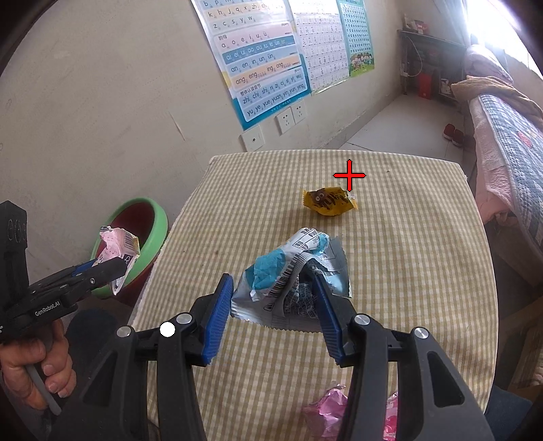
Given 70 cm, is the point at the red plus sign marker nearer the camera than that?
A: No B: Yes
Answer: B: Yes
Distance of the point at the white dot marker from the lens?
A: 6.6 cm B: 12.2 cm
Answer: A: 6.6 cm
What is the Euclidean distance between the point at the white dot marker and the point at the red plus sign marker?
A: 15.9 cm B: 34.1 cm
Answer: B: 34.1 cm
